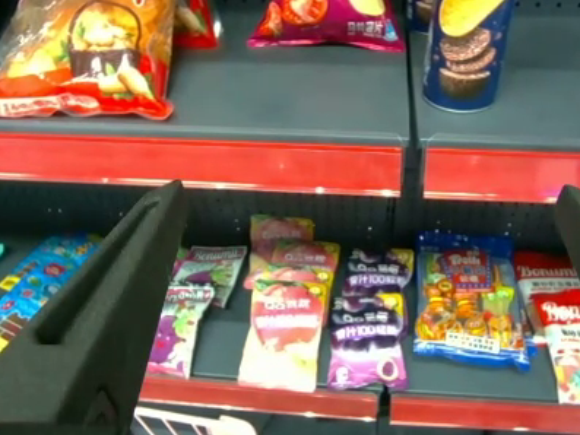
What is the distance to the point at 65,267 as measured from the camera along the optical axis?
0.844 metres

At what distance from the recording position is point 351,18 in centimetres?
49.4

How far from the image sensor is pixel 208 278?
2.618 ft

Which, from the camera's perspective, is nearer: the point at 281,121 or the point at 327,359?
the point at 281,121

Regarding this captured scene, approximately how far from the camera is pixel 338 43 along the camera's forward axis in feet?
1.741

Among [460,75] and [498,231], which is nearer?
[460,75]

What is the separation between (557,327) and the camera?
659mm

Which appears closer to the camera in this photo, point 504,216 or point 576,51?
point 576,51

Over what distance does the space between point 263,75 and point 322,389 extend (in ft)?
1.383

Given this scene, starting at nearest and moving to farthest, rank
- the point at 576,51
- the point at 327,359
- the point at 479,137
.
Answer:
the point at 479,137
the point at 576,51
the point at 327,359

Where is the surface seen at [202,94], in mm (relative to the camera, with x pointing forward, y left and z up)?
(463, 81, 116)

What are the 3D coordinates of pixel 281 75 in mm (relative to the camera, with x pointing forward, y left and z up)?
(486, 7, 142)

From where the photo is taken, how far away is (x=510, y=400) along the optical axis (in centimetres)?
62.4

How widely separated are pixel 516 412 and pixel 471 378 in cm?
7.2

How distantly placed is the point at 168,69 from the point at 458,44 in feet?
0.867

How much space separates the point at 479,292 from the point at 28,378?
0.722 meters

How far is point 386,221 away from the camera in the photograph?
826mm

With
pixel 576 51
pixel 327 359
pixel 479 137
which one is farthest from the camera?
pixel 327 359

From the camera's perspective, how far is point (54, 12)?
45.3cm

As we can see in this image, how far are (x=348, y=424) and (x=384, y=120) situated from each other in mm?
534

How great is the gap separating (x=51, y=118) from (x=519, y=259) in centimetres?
68.9

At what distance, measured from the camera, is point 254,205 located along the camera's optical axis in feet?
2.825

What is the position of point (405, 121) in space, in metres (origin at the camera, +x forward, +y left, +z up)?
(0.407, -0.100, 0.082)
